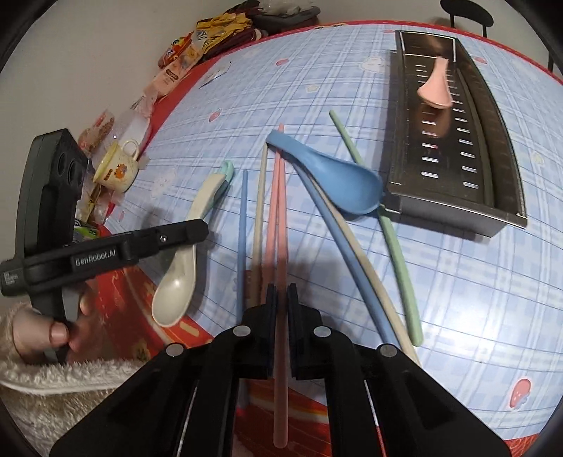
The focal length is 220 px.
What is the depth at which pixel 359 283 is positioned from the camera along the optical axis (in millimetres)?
136

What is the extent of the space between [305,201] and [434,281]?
118 millimetres

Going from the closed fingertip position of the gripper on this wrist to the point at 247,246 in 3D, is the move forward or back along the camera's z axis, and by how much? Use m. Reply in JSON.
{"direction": "forward", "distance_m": 0.060}

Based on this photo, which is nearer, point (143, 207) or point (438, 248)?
point (438, 248)

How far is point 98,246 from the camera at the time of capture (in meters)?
0.087

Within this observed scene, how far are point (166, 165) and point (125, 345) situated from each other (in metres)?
0.304

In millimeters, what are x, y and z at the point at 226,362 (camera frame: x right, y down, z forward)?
(-18, 43, 61)

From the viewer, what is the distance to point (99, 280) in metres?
0.332

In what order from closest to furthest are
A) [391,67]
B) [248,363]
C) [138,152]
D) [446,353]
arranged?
[248,363], [446,353], [391,67], [138,152]

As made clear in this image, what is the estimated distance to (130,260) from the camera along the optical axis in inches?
4.15

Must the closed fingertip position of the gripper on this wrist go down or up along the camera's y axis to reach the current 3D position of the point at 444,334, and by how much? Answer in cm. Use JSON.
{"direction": "down", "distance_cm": 2.8}

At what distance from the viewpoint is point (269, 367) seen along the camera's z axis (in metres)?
0.070

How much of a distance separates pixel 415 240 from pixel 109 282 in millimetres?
455

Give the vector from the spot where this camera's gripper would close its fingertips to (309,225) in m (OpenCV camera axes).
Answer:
(0.022, -0.043, 0.040)

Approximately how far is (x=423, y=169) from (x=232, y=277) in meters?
0.185

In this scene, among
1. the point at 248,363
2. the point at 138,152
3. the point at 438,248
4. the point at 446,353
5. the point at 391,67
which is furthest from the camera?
the point at 138,152

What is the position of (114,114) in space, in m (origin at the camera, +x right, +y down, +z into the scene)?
(-0.623, -0.451, 0.539)

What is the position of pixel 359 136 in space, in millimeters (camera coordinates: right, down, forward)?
(74, -91, 178)

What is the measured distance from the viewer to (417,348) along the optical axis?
0.104 meters

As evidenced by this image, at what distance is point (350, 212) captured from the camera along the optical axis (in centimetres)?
14.3

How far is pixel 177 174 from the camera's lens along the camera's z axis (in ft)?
0.965

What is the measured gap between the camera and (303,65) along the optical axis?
26.9cm

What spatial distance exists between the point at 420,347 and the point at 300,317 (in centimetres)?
8.9

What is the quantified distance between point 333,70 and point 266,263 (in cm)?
27.4

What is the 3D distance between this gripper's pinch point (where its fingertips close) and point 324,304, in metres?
0.035

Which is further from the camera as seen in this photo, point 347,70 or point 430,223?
point 347,70

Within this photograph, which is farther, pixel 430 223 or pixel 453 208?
pixel 430 223
